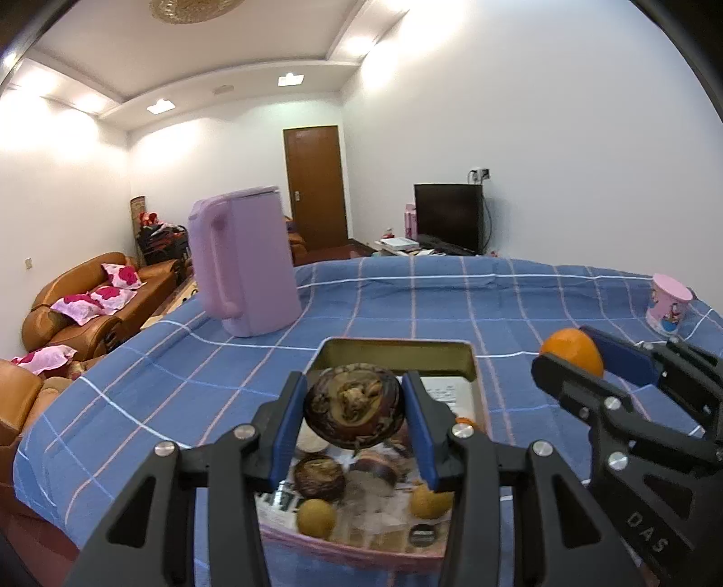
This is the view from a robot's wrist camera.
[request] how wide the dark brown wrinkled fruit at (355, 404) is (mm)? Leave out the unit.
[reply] 41
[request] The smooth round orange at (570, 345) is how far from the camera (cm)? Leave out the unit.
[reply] 10.1
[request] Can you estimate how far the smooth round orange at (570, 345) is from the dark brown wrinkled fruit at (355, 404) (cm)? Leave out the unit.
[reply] 10.5
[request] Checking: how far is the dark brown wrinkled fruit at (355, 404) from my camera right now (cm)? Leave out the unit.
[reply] 10.0
